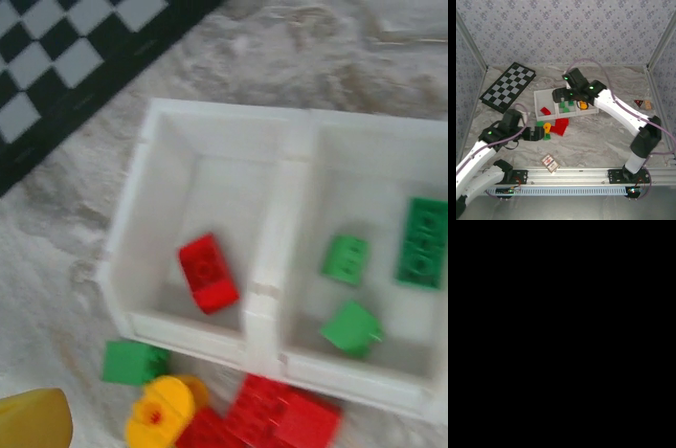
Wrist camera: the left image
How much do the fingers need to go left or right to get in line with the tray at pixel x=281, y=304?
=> 0.009 meters to the right
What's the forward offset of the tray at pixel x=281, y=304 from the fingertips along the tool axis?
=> ~0.148 meters
